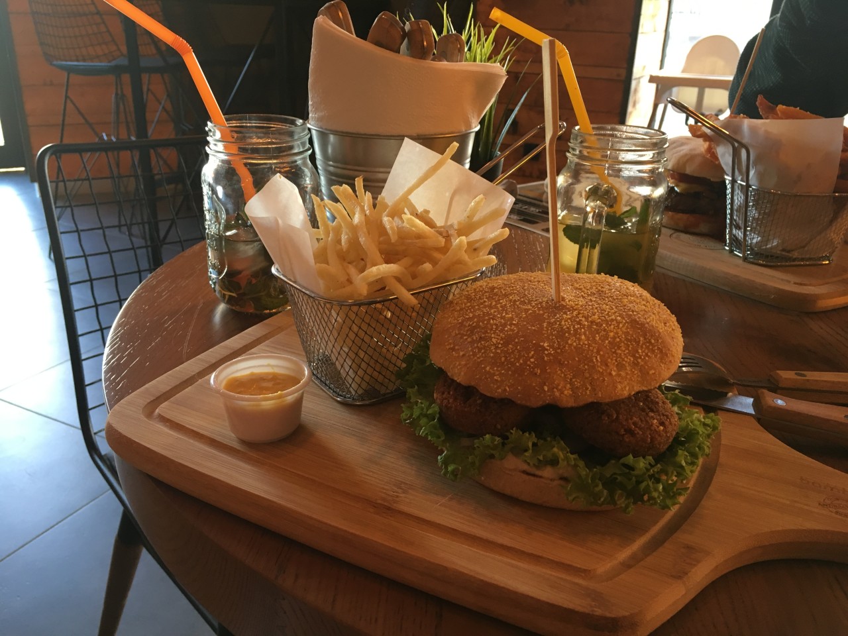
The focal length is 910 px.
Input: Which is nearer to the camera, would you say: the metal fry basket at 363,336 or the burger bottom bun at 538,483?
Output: The burger bottom bun.
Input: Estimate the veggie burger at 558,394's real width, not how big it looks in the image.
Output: 13.8 cm.
